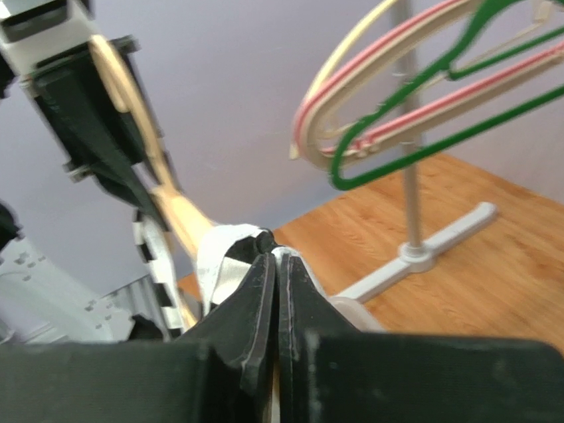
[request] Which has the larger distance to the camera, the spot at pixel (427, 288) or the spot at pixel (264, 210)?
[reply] The spot at pixel (264, 210) is deeper.
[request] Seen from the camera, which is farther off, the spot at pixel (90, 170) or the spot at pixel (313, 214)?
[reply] The farther one is the spot at pixel (313, 214).
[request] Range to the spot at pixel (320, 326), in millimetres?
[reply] The spot at pixel (320, 326) sits about 86 millimetres away.
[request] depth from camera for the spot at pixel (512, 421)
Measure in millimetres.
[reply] I'd estimate 30 millimetres.
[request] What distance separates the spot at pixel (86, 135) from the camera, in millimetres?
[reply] That's 282 millimetres.
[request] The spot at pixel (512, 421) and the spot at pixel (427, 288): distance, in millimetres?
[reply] ~733 millimetres
